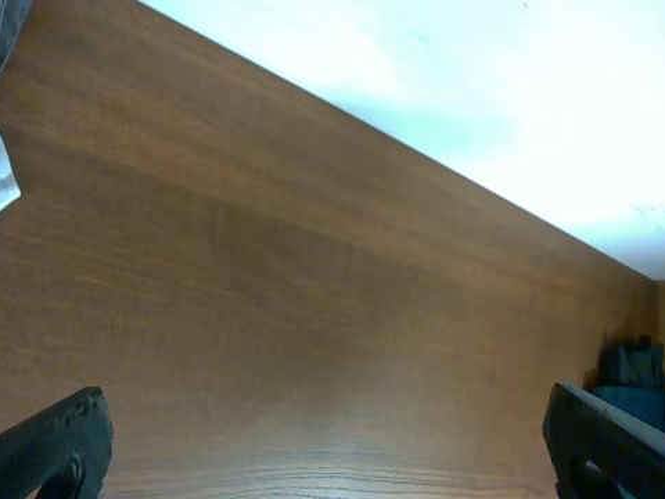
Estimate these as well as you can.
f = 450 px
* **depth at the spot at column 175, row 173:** 401mm
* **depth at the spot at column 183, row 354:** 388mm
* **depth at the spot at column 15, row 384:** 318mm
